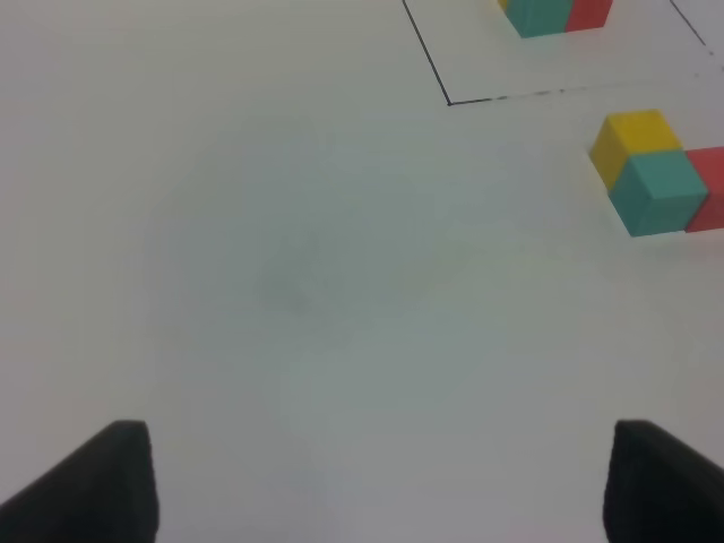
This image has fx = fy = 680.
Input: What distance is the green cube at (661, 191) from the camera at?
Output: About 44.2 cm.
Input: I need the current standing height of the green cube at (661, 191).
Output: About 4.0 cm.
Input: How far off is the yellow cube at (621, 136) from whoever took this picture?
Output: About 47.2 cm.
